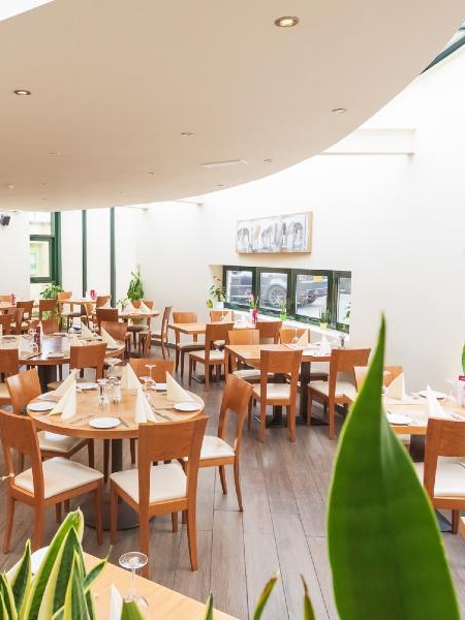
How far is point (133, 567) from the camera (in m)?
1.456
